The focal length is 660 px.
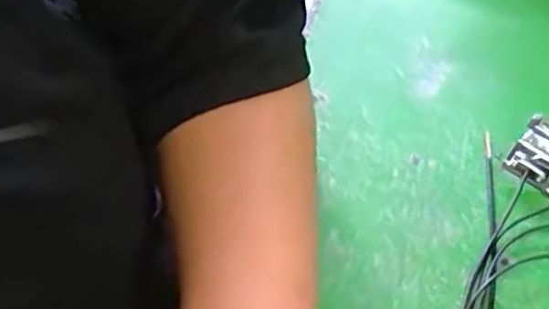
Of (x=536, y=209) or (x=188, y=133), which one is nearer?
(x=188, y=133)

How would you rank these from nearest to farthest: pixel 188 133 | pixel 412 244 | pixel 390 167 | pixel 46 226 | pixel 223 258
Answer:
pixel 46 226 < pixel 223 258 < pixel 188 133 < pixel 412 244 < pixel 390 167

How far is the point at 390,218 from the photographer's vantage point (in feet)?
1.112

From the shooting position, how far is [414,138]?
37.0 cm

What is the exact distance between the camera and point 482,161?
1.164 ft

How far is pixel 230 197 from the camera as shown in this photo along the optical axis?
0.265 metres

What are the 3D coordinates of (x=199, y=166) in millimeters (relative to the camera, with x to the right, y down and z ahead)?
(-30, 5, 268)

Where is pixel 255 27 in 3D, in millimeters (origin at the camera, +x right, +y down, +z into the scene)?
(-8, -55, 291)

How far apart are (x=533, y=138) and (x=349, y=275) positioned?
12.1cm

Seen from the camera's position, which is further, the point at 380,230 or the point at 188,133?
the point at 380,230

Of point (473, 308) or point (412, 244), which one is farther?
point (412, 244)

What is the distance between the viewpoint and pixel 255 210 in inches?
10.51

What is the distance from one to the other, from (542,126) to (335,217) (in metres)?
0.117

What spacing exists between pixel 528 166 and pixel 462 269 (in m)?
0.067

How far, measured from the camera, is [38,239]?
0.211 metres

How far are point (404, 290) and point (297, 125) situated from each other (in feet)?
0.307

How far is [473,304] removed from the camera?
29.1cm

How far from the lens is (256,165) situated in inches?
11.04

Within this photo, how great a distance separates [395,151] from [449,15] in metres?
0.143

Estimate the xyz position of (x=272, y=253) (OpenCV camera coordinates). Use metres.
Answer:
(-0.001, 0.039, 0.259)

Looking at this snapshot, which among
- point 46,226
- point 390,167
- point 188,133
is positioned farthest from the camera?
point 390,167

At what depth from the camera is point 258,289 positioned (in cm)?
24.7

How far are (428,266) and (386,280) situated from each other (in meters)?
0.022
